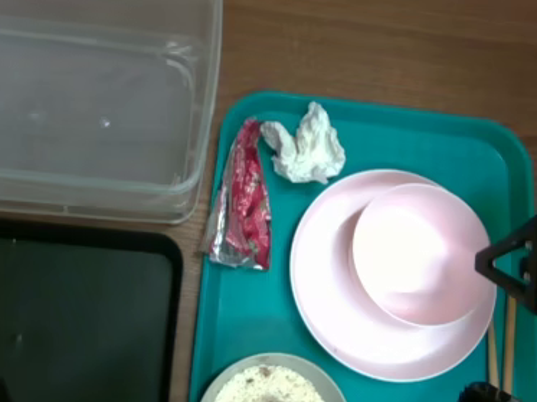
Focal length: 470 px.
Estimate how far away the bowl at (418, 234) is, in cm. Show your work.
Physical span ≈ 12.5 cm
Opposite edges: (414, 185), (427, 325)
Span in pixels = √((427 − 414)² + (325 − 185)²) = 141 px
Distance from the camera = focal length × physical span ÷ span in pixels = 470 × 12.5 ÷ 141 = 41.7 cm
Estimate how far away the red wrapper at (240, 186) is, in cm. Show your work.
Physical span ≈ 12.7 cm
Opposite edges: (236, 265), (245, 123)
Span in pixels = √((245 − 236)² + (265 − 123)²) = 142 px
Distance from the camera = focal length × physical span ÷ span in pixels = 470 × 12.7 ÷ 142 = 42.0 cm
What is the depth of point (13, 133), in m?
0.426
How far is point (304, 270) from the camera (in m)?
0.409
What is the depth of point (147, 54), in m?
0.452
